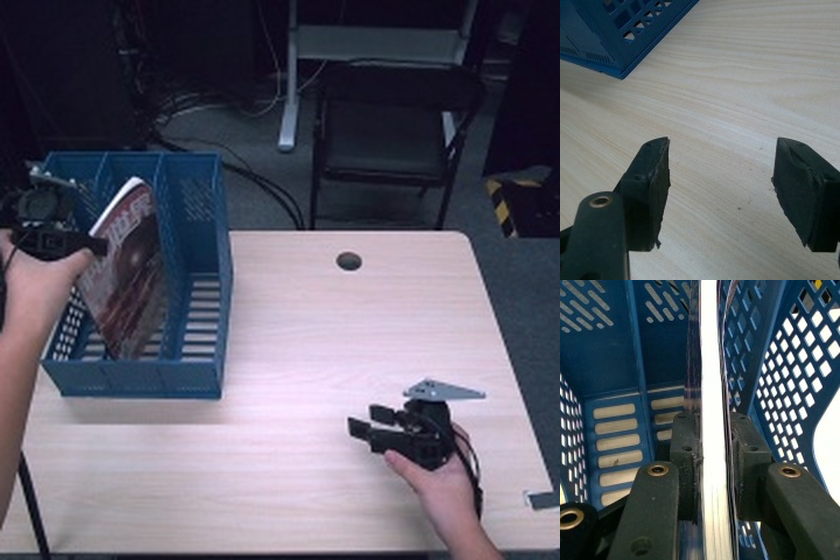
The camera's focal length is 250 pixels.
the surface at x=822, y=493 depth value:
6.5 cm.
the surface at x=763, y=434 depth value:
37.0 cm.
the surface at x=838, y=361 depth value:
22.1 cm.
the surface at x=824, y=427 depth value:
39.7 cm.
the surface at x=767, y=395 depth value:
35.6 cm.
the surface at x=799, y=456 depth value:
31.4 cm.
distance the surface at x=799, y=456 to the surface at x=822, y=493:
26.6 cm.
